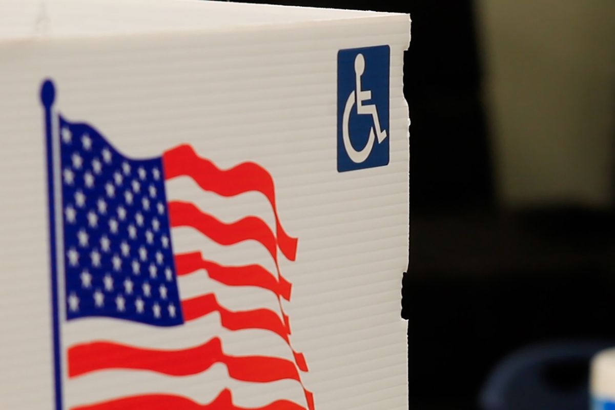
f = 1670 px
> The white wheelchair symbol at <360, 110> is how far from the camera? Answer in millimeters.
It's about 1376 mm away.
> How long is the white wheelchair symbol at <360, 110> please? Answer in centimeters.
It measures roughly 8.9 cm.
